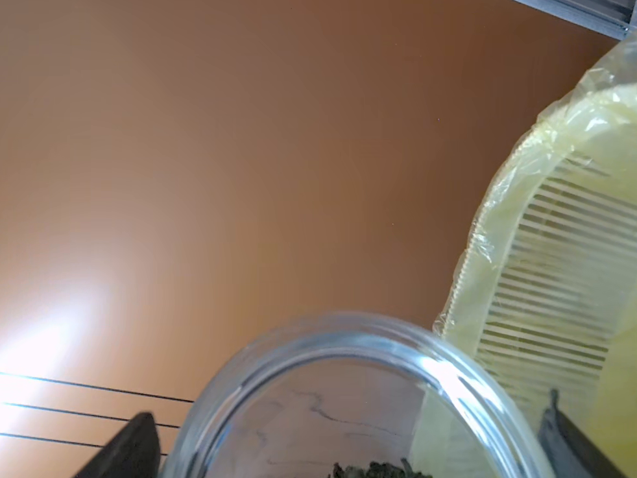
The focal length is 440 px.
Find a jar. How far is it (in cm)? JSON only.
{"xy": [397, 410], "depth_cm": 9.5}
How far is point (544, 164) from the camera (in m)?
0.215
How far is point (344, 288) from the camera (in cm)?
60.5
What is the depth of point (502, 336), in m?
0.251
